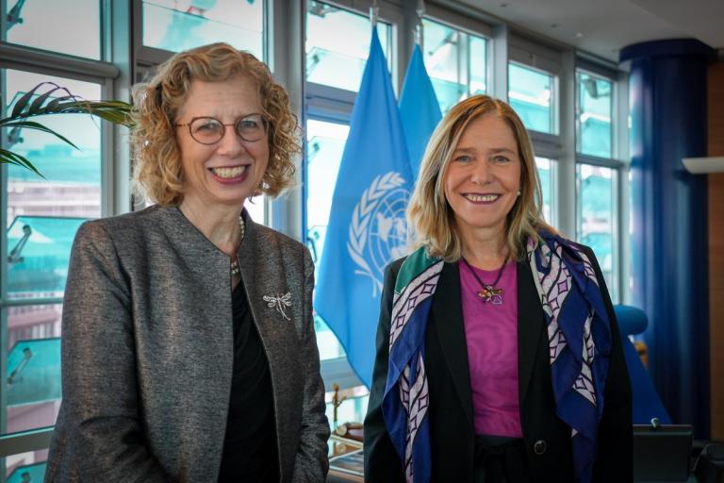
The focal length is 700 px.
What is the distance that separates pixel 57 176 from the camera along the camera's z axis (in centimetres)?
291

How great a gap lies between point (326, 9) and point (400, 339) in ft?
9.38

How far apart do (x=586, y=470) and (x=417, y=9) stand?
10.4ft

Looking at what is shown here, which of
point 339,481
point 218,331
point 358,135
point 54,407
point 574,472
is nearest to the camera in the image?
point 218,331

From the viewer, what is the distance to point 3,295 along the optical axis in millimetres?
2744

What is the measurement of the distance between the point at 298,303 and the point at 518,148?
0.71 m

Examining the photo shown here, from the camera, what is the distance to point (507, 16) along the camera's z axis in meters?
5.09

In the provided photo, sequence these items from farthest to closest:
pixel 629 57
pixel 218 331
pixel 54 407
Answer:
pixel 629 57, pixel 54 407, pixel 218 331

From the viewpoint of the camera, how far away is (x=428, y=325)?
5.60 feet

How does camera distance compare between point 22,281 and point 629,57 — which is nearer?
point 22,281

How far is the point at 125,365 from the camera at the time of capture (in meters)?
1.24

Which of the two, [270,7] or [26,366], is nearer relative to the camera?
[26,366]

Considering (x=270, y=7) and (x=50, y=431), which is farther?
(x=270, y=7)

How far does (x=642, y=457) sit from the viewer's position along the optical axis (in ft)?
6.88

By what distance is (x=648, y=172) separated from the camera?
236 inches

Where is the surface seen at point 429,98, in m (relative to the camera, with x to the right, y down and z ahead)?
(0.37, -0.78, 3.79)

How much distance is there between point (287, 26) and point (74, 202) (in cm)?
154

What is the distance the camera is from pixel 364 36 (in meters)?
4.30

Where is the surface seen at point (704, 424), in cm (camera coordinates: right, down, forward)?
(289, 155, 588)

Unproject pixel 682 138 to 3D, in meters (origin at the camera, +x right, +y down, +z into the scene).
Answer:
(2.70, -0.87, 5.88)

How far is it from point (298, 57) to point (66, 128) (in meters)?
1.32

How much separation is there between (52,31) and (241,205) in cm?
189

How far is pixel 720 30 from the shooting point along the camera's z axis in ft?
15.6
